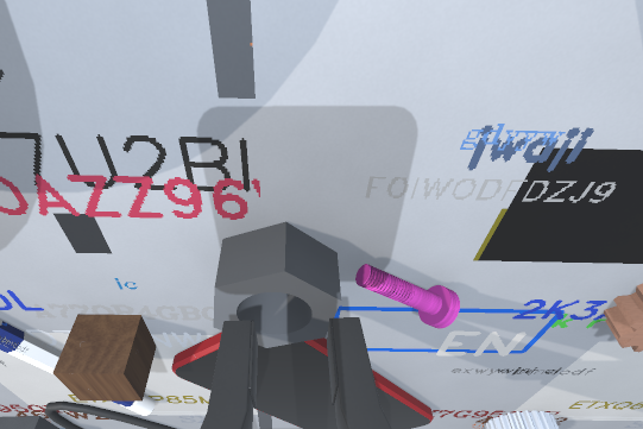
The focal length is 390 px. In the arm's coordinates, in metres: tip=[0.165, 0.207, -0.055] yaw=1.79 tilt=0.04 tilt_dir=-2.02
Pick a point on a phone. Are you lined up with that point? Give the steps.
Phone: at (301, 386)
Going straight down, the gripper lands at: (292, 267)
Offset right in the image ≈ 0.003 m
Offset up in the image ≈ -0.083 m
Image right, in the arm's axes = (cos(yaw), sin(yaw)) = (cos(1.79), sin(1.79)) = (-0.217, 0.976)
Image up, in the arm's axes = (-sin(yaw), cos(yaw)) = (-0.976, -0.217)
Move = offset right * image right + offset up * image up = 0.003 * (-0.217, 0.976) + (-0.083) * (-0.976, -0.217) = (0.080, 0.021) m
New position = tip + move = (0.165, 0.207) + (0.080, 0.021) = (0.245, 0.228) m
Length of the move = sqrt(0.080^2 + 0.021^2) = 0.083 m
Lined up (within 0.02 m)? 0.083 >= 0.02, so no
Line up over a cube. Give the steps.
Cube: at (107, 358)
Going straight down, the gripper lands at: (292, 267)
Offset right in the image ≈ -0.071 m
Offset up in the image ≈ -0.029 m
Image right, in the arm's axes = (cos(yaw), sin(yaw)) = (cos(1.79), sin(1.79)) = (-0.217, 0.976)
Image up, in the arm's axes = (-sin(yaw), cos(yaw)) = (-0.976, -0.217)
Move = offset right * image right + offset up * image up = -0.071 * (-0.217, 0.976) + (-0.029) * (-0.976, -0.217) = (0.044, -0.063) m
New position = tip + move = (0.165, 0.207) + (0.044, -0.063) = (0.209, 0.144) m
Length of the move = sqrt(0.044^2 + (-0.063)^2) = 0.077 m
Already lined up (within 0.02 m)? 0.077 >= 0.02, so no
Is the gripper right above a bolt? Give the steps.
Bolt: at (432, 304)
Going straight down, the gripper lands at: (292, 267)
Offset right in the image ≈ 0.048 m
Offset up in the image ≈ -0.008 m
Image right, in the arm's axes = (cos(yaw), sin(yaw)) = (cos(1.79), sin(1.79)) = (-0.217, 0.976)
Image up, in the arm's axes = (-sin(yaw), cos(yaw)) = (-0.976, -0.217)
Move = offset right * image right + offset up * image up = 0.048 * (-0.217, 0.976) + (-0.008) * (-0.976, -0.217) = (-0.003, 0.049) m
New position = tip + move = (0.165, 0.207) + (-0.003, 0.049) = (0.162, 0.256) m
Length of the move = sqrt((-0.003)^2 + 0.049^2) = 0.049 m
Lined up (within 0.02 m)? 0.049 >= 0.02, so no
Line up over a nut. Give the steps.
Nut: at (277, 270)
Going straight down, the gripper lands at: (292, 267)
Offset right in the image ≈ -0.004 m
Offset up in the image ≈ 0.021 m
Image right, in the arm's axes = (cos(yaw), sin(yaw)) = (cos(1.79), sin(1.79)) = (-0.217, 0.976)
Image up, in the arm's axes = (-sin(yaw), cos(yaw)) = (-0.976, -0.217)
Move = offset right * image right + offset up * image up = -0.004 * (-0.217, 0.976) + 0.021 * (-0.976, -0.217) = (-0.020, -0.008) m
New position = tip + move = (0.165, 0.207) + (-0.020, -0.008) = (0.145, 0.199) m
Length of the move = sqrt((-0.020)^2 + (-0.008)^2) = 0.022 m
Already lined up (within 0.02 m)? 0.022 >= 0.02, so no
